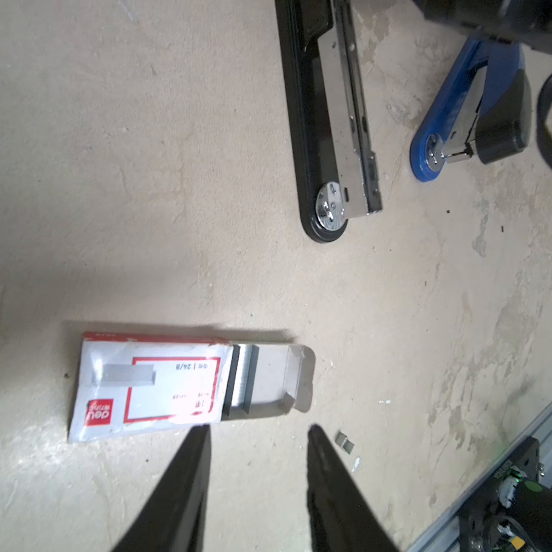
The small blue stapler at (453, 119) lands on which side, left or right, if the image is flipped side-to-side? left
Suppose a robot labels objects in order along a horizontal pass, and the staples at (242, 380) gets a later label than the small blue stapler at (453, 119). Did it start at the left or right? right
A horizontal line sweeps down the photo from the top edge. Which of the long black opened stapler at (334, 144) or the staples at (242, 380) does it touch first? the long black opened stapler
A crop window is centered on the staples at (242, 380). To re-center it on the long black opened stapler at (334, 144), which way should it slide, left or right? right
